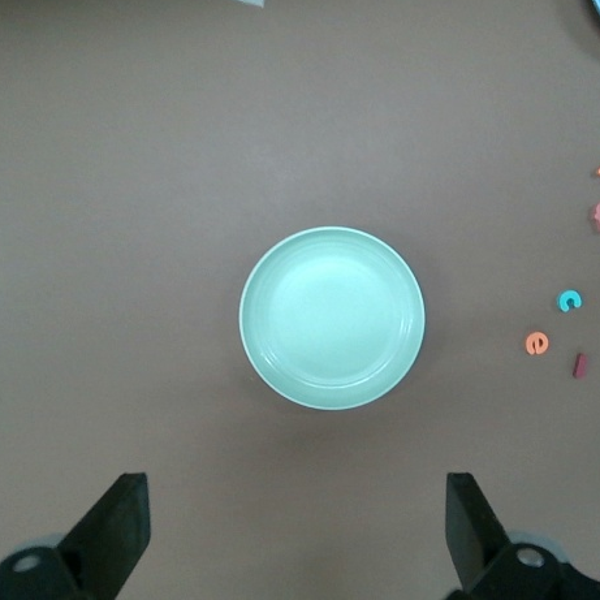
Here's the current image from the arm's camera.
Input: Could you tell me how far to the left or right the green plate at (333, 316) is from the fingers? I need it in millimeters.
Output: Right 13 mm.
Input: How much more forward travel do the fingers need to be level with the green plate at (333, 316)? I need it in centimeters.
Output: 39.4 cm.
